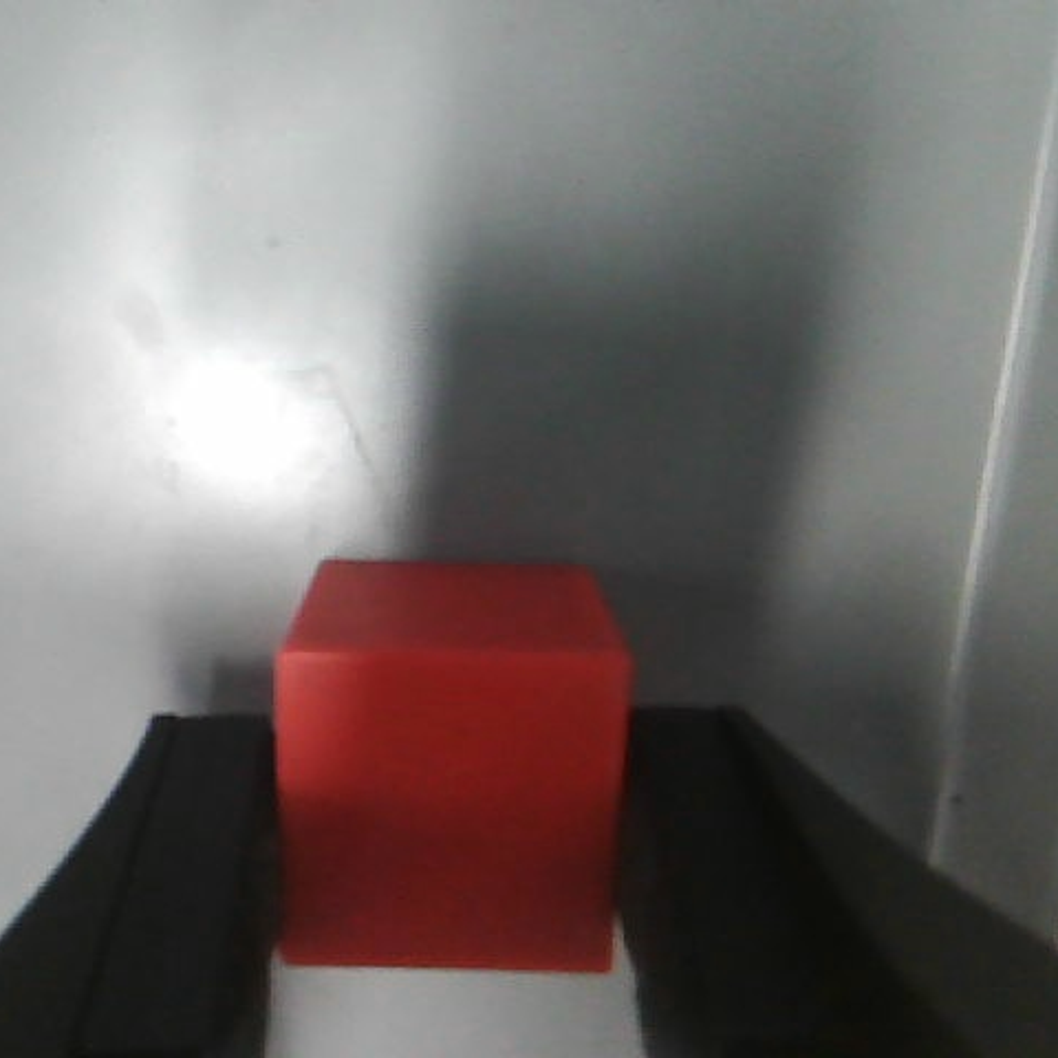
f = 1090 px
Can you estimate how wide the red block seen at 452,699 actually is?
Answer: 0.033 m.
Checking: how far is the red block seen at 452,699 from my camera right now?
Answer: 0.103 m.
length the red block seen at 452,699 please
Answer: 0.046 m.
